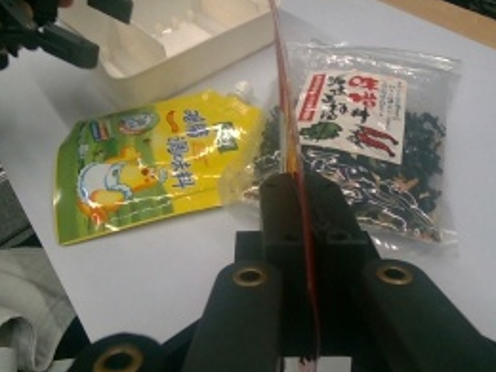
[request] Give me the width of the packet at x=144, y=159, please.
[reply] 0.184 metres
